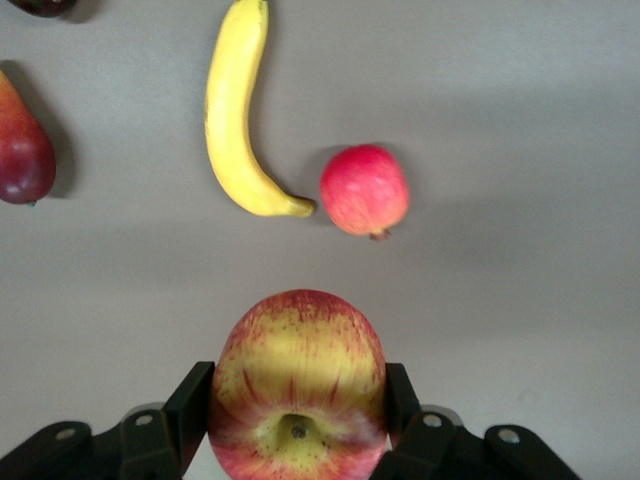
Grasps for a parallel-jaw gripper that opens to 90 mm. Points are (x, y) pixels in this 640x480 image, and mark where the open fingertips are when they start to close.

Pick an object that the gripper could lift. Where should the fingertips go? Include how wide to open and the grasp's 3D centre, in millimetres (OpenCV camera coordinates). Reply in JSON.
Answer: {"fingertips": [[315, 211], [412, 171]], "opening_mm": 90, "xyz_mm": [35, -46, 339]}

